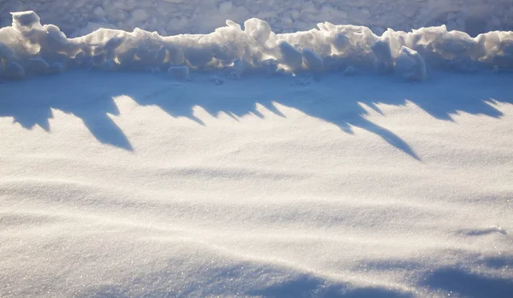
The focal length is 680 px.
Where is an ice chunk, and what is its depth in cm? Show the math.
Location: (410, 65)
Edge pixels: (400, 50), (421, 80)
Apparent size = √((421 - 400)² + (80 - 50)²) = 37 px
Real size ≈ 20.0 cm
Distance = focal length · real size / apparent size = 680 · 20.0 / 37 = 367.6 cm
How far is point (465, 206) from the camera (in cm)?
280.6
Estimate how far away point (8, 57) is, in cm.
376.3
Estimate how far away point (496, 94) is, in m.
3.62
